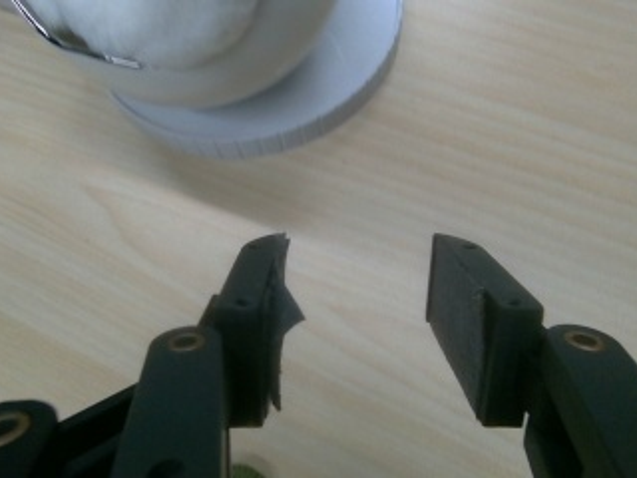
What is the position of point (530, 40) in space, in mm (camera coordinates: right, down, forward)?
(112, -105, 227)

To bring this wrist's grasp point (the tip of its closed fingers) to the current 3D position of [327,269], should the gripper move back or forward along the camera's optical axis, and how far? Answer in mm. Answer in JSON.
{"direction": "forward", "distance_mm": 83}

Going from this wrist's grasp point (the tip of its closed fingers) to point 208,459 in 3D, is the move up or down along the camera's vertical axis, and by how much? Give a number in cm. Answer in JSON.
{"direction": "down", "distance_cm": 1.8}

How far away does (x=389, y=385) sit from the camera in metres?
0.178

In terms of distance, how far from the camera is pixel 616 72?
0.714 feet

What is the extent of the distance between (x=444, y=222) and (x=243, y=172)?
0.325ft

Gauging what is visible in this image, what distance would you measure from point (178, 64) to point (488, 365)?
13.2cm

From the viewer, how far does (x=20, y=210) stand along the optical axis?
216 millimetres

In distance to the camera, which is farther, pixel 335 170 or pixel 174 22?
pixel 335 170

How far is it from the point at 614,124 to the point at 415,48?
0.105 metres

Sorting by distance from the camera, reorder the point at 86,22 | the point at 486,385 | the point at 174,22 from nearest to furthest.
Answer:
the point at 486,385 → the point at 174,22 → the point at 86,22

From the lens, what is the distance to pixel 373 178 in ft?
0.681

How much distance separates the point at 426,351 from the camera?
0.594 ft

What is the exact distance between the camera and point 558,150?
0.674 feet

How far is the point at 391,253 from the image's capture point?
0.641 ft

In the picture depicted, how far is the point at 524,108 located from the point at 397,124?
6.4 cm

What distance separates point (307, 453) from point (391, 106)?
0.165 metres

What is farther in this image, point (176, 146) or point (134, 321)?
point (176, 146)

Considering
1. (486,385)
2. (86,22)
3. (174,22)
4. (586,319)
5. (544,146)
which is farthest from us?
(544,146)

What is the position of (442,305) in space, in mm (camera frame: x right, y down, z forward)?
(28, 15, 96)

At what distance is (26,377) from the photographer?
18.9 centimetres

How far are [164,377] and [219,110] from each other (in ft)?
0.555

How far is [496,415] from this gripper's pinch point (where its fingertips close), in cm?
4.9

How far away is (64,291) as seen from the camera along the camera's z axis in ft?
0.658

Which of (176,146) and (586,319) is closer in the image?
(586,319)

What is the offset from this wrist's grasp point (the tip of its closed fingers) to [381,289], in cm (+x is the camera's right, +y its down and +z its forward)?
(1.9, 1.6, 7.8)

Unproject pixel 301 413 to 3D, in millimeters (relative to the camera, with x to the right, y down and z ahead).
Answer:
(-7, 71, 177)
